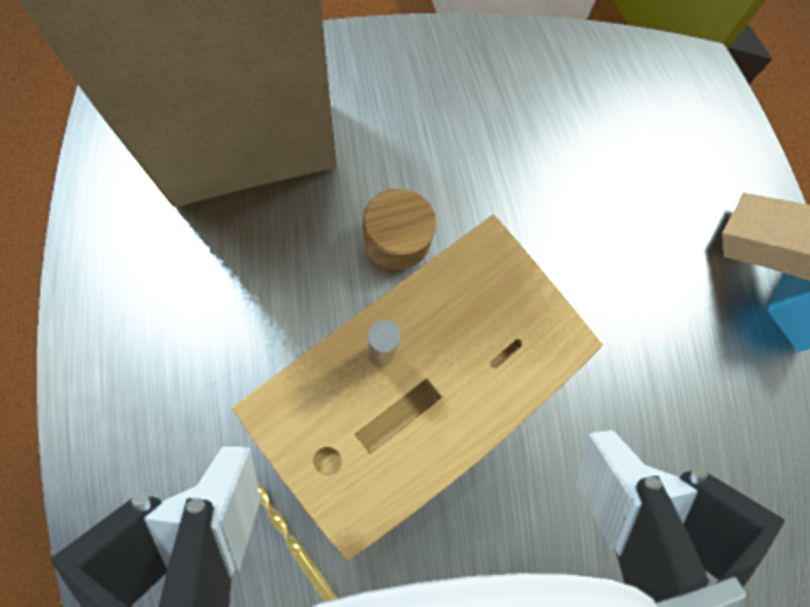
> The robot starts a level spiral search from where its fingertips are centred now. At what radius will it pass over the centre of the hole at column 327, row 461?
0.032 m
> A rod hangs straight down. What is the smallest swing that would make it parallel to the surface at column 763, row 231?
43°
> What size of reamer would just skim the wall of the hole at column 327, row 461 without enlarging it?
0.012 m
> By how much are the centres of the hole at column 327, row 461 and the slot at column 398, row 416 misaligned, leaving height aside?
0.034 m
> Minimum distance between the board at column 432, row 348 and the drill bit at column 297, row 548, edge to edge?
0.011 m
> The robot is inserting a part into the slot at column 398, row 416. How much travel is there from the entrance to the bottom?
0.012 m
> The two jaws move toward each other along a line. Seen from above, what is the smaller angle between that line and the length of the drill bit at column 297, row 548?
59°
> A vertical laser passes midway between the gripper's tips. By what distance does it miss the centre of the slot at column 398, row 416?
0.018 m
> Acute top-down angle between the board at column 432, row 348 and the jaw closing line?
36°
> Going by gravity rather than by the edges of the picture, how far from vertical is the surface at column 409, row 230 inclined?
90°
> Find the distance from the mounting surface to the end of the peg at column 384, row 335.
0.038 m
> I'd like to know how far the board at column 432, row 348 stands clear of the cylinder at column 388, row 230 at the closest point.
0.005 m
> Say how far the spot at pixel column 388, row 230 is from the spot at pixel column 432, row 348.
0.054 m
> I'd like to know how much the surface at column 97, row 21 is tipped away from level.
90°
